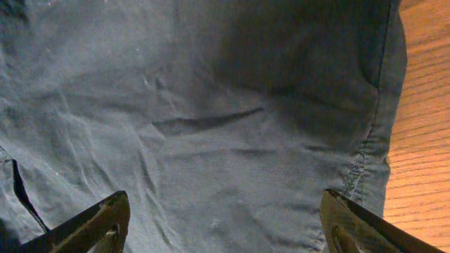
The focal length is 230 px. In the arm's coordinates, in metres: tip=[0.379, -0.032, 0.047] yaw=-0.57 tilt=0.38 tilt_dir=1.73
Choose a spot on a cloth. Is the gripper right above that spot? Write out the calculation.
Cloth: at (208, 105)
Going straight down, the gripper lands at: (245, 165)
Offset right in the picture: about -0.025 m
Offset up in the picture: about 0.040 m
Picture right, in the arm's axes = (cos(yaw), sin(yaw)) = (cos(-0.57), sin(-0.57)) = (0.842, -0.540)
Picture up, in the arm's axes = (-sin(yaw), cos(yaw)) = (0.540, 0.842)
Move = offset right * picture right + offset up * picture up = -0.025 * (0.842, -0.540) + 0.040 * (0.540, 0.842) = (0.001, 0.047) m
New position = tip + move = (0.379, -0.032) + (0.001, 0.047) = (0.380, 0.015) m
Distance to move = sqrt(0.001^2 + 0.047^2) = 0.047 m
Lined up (within 0.02 m)? 0.047 >= 0.02, so no
